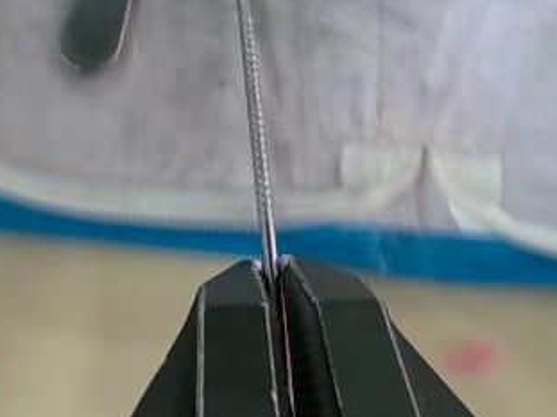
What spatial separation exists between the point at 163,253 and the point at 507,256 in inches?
2.45

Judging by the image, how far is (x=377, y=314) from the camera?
0.253ft

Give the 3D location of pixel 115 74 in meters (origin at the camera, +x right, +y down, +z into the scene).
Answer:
(-0.029, -0.024, 0.123)

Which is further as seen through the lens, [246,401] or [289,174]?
[289,174]

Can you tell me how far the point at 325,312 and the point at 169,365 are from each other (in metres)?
0.018

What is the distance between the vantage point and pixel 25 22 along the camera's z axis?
123 millimetres

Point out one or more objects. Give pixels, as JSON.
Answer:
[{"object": "thin steel rod", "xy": [253, 79]}]

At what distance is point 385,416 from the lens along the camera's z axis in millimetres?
66

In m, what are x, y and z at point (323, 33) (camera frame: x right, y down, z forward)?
(0.008, -0.033, 0.134)

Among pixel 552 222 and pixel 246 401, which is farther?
pixel 552 222

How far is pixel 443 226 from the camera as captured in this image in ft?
0.426

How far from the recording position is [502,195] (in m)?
0.134

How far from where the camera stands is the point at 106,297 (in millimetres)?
117

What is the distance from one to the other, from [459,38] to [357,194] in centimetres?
3.9

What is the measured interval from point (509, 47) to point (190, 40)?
0.203 feet

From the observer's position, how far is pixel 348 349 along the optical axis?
0.072 meters

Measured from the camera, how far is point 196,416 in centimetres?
6.4
